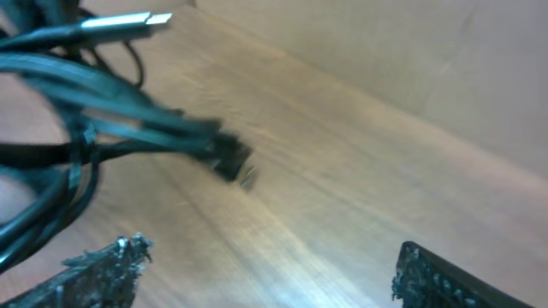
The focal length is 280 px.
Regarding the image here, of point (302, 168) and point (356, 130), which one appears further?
point (356, 130)

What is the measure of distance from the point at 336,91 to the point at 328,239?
14.30 inches

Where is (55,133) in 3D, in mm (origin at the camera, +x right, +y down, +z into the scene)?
(-442, -40, 561)

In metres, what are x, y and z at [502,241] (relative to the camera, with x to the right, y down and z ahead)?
(0.329, 0.127, 0.393)

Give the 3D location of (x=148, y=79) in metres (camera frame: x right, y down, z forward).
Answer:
(-0.306, -0.183, 0.687)

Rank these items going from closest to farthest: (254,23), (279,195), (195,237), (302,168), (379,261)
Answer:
(379,261), (195,237), (279,195), (302,168), (254,23)

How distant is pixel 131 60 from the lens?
0.75m

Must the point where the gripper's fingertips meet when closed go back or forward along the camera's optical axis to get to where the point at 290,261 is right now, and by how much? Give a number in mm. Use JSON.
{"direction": "forward", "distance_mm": 285}

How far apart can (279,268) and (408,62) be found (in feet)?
1.46

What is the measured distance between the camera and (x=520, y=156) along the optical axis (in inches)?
18.69

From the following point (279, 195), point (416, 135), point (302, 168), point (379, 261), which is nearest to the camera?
point (379, 261)

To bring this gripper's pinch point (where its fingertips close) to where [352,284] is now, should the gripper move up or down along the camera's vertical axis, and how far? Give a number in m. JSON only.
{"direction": "down", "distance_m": 0.136}

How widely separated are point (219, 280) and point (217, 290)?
0.01 metres

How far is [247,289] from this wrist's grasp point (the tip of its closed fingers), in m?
0.30

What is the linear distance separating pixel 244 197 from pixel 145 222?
0.15m

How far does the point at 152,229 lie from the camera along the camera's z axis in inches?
16.35

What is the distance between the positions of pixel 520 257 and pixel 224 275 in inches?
15.90

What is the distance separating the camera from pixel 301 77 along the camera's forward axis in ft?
2.23

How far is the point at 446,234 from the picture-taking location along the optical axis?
0.40 meters

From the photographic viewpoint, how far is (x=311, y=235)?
405 millimetres

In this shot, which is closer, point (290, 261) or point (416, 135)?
point (290, 261)

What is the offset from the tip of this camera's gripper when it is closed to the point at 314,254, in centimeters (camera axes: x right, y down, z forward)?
(6.0, 10.7, 29.1)

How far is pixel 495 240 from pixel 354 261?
208 millimetres

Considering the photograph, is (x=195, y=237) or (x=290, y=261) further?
(x=195, y=237)

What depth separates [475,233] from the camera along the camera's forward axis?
401mm

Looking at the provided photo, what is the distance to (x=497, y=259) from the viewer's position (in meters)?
0.38

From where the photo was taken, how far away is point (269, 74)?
2.277ft
